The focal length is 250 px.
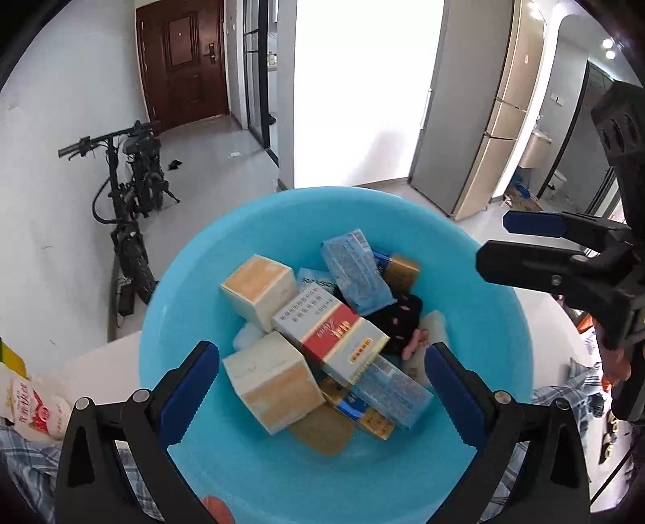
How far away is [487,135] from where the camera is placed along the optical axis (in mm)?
1038

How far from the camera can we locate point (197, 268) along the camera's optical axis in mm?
188

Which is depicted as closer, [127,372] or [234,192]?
[127,372]

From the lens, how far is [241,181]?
1772 millimetres

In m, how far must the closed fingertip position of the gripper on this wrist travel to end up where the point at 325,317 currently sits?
0.082

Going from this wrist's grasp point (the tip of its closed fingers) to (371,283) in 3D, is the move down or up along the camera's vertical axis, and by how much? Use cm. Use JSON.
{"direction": "up", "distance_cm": 2.5}

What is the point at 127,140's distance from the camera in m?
0.927

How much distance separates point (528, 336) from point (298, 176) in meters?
1.448

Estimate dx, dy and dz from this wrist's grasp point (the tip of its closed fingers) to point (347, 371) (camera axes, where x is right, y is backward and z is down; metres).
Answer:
(0.020, -0.053, 0.043)

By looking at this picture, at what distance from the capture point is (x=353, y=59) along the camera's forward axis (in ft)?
3.046

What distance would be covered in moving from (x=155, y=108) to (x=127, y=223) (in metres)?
2.944

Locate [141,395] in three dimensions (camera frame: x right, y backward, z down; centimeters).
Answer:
(-6.1, -5.9, 4.2)

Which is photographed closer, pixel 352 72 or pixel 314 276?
pixel 314 276

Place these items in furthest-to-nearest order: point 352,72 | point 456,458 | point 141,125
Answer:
point 352,72, point 141,125, point 456,458

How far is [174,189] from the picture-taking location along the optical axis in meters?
1.708

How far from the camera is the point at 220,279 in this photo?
21.1 cm

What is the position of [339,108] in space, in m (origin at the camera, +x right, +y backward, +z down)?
(0.092, -1.151, -0.902)

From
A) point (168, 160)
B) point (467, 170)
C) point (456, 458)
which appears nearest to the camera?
point (456, 458)

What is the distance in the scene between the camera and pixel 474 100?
38.47 inches

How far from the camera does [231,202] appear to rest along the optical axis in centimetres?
159.4

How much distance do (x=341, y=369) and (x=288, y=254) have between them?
132 mm

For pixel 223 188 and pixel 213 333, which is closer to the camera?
pixel 213 333

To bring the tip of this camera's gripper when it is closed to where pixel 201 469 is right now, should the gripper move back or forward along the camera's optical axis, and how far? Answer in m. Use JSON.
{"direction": "back", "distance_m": 0.039}

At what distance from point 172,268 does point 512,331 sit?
0.934 feet

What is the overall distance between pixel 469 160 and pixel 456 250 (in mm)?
1453

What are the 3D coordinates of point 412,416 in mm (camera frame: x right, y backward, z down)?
(78, -179, 125)

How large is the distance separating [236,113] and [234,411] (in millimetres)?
3569
